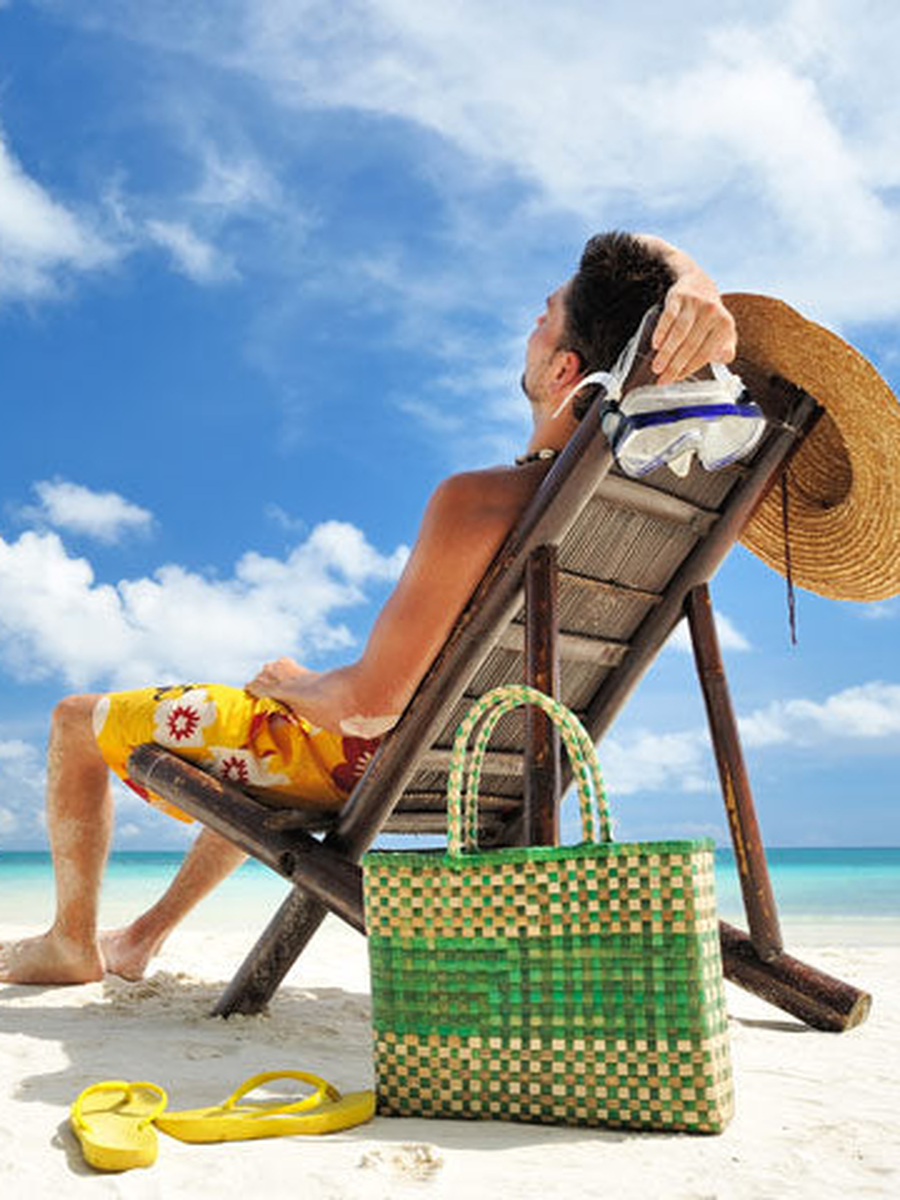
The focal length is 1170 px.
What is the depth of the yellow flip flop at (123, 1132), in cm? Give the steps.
Opposite edges: (69, 1111), (164, 1111)
Actual span ≈ 17.2 cm
Span in the image = 164 − 69 = 95 px
Distance from the camera = focal length × actual span ÷ span in the image = 1170 × 17.2 ÷ 95 = 211.8 cm
